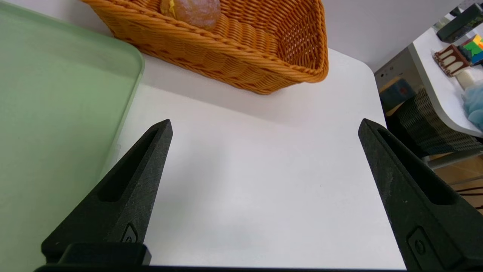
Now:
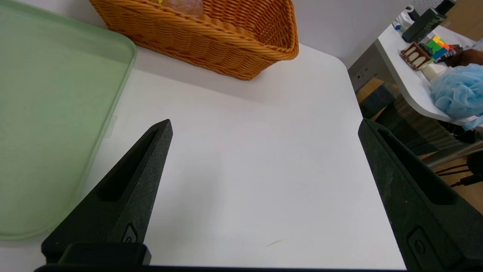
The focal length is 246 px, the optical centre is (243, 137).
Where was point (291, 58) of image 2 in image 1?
[319, 81]
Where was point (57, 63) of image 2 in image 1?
[57, 80]
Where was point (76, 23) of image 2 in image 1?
[77, 30]
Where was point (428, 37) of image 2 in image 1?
[467, 36]
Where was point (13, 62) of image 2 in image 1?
[7, 80]
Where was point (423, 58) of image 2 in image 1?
[460, 63]
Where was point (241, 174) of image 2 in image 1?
[256, 211]
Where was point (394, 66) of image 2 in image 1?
[425, 71]
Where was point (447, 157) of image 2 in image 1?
[465, 158]
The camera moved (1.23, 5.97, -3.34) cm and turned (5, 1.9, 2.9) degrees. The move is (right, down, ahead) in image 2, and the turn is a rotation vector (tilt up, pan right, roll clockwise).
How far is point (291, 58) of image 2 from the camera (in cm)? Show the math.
Same point in image 1: (319, 81)
Lens distortion: small
Corrected for the turn = (319, 81) rotated by (-5, -1.9, -2.9) degrees = (307, 100)
Parallax in y = 100 - 58 = 42 px
Pixels from centre = 100 - 137 = -37 px
Depth = (focal length * move down - pixels from centre * move ahead) / parallax = (246 * 5.97 - (-37) * (-3.34)) / 42 = (1468.62 - 123.58) / 42 = 1345.04 / 42 = 32.0 cm
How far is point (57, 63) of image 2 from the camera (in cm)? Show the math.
Same point in image 1: (57, 80)
Lens distortion: small
Corrected for the turn = (57, 80) rotated by (-5, -1.9, -2.9) degrees = (45, 111)
Parallax in y = 111 - 63 = 48 px
Pixels from centre = 111 - 137 = -26 px
Depth = (focal length * move down - pixels from centre * move ahead) / parallax = (246 * 5.97 - (-26) * (-3.34)) / 48 = (1468.62 - 86.84) / 48 = 1381.78 / 48 = 28.8 cm
